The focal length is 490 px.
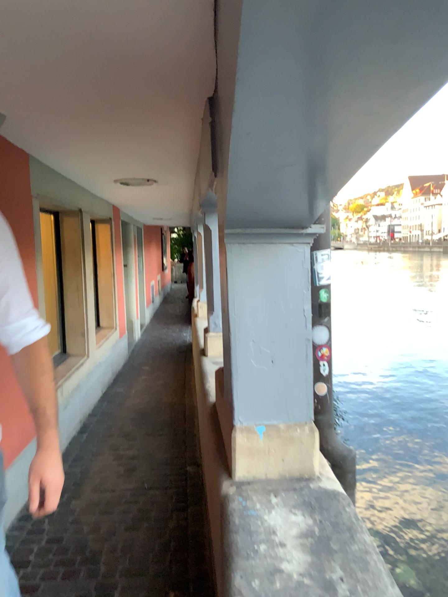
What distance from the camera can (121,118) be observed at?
235 cm

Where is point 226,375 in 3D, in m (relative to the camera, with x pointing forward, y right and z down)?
(1.79, 0.01, 0.30)

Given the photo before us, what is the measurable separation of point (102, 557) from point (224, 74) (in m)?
2.30

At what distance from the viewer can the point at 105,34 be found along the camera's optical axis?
1341mm

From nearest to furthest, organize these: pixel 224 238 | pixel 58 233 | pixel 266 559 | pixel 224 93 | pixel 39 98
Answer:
pixel 224 93
pixel 266 559
pixel 224 238
pixel 39 98
pixel 58 233

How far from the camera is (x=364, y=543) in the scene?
1.35 metres

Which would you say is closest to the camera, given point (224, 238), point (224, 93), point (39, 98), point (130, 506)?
point (224, 93)

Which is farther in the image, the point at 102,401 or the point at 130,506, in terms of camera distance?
the point at 102,401

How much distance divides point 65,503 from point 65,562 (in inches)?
23.2

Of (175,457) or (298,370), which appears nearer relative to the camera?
(298,370)

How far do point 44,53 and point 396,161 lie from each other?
3.56ft

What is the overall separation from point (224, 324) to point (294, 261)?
1.08 feet

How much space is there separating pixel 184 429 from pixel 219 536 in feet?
8.66

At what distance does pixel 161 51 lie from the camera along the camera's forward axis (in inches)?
57.9

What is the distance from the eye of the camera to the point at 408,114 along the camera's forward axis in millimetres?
780

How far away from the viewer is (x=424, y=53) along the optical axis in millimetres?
587

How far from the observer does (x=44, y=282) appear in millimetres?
4500

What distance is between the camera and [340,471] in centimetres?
197

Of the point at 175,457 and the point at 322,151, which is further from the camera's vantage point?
the point at 175,457

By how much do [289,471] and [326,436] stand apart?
1.23ft

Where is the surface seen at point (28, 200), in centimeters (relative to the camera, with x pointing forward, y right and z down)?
(299, -118, -55)

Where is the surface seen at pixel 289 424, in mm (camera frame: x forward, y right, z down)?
(1763, 236, 472)

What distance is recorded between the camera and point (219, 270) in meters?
1.71
